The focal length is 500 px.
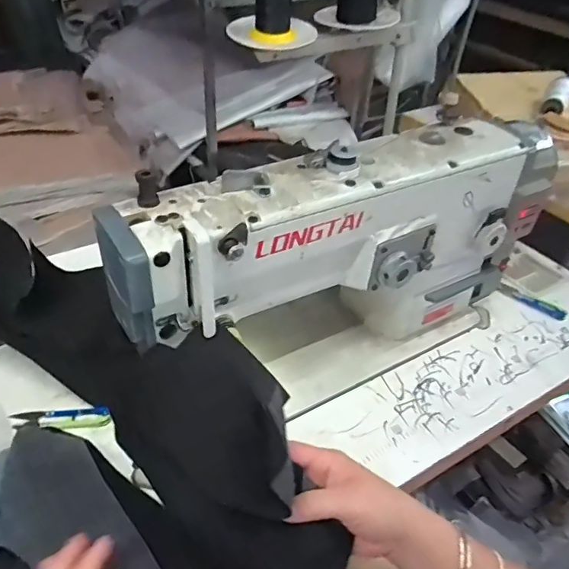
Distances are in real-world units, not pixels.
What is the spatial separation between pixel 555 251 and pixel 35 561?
110.9cm

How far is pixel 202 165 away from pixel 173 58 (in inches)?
15.23

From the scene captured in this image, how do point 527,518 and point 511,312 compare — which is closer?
point 511,312

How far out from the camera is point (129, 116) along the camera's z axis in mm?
1792

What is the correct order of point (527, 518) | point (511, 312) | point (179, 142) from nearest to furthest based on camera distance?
point (511, 312) → point (527, 518) → point (179, 142)

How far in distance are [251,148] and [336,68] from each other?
373 millimetres

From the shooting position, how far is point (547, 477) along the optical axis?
3.764 ft

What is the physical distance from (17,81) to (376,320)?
73.16 inches

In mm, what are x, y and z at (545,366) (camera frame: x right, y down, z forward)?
(310, 98, 609)

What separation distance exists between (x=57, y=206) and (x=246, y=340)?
114.6 cm

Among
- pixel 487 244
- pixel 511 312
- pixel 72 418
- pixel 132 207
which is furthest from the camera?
pixel 511 312

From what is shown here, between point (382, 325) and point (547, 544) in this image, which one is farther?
point (547, 544)

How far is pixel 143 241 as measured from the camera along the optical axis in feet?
1.228

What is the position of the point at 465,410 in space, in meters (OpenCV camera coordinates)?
(0.199, 0.140, 0.555)

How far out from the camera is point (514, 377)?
0.592 meters

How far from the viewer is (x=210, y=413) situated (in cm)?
36.2

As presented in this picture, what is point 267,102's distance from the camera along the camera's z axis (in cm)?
167.2

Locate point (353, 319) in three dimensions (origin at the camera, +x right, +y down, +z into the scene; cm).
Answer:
(8.8, 4.6, 65.4)

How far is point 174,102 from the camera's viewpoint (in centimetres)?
163.5

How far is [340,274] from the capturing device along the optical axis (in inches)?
20.04

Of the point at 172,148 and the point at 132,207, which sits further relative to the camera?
the point at 172,148

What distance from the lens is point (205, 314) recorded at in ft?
1.326

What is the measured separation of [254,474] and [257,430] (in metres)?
0.031
